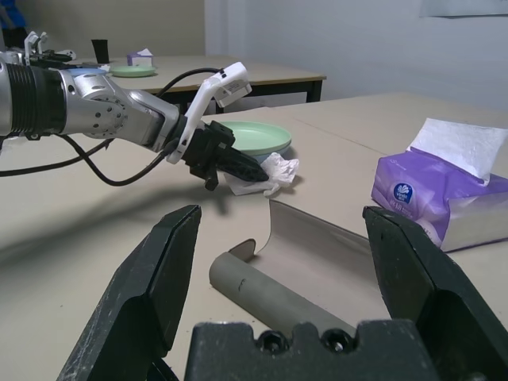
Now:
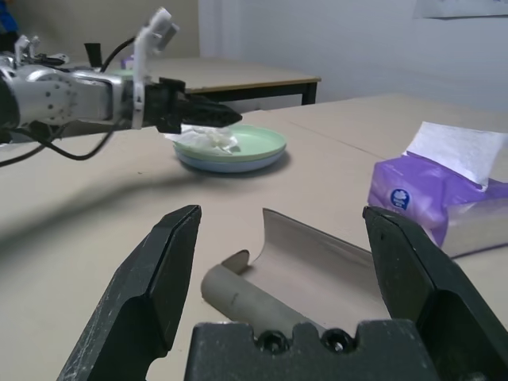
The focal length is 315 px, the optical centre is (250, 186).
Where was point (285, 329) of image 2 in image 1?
[289, 315]
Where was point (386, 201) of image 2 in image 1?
[389, 195]
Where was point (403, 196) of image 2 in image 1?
[406, 190]
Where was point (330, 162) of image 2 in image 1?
[334, 158]
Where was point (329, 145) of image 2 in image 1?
[334, 142]
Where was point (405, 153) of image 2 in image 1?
[408, 149]
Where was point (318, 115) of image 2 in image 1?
[323, 112]
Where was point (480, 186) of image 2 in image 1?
[482, 181]
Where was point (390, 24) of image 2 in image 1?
[395, 22]
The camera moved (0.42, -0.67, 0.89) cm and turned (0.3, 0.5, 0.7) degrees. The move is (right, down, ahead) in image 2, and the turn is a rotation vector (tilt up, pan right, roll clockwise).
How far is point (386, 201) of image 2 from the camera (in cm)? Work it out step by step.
Match in image 1: (389, 195)
Lens distortion: small
Corrected for the turn = (389, 195) rotated by (-0.3, -0.5, -0.7) degrees = (386, 195)
Disparity in y = 195 - 201 = -6 px, too small to triangulate
Estimated depth ~ 36.4 cm
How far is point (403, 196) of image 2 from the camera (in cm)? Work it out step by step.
Match in image 1: (406, 190)
Lens distortion: small
Corrected for the turn = (406, 190) rotated by (-0.3, -0.5, -0.7) degrees = (403, 190)
Disparity in y = 190 - 196 = -6 px, too small to triangulate
Estimated depth ~ 33.7 cm
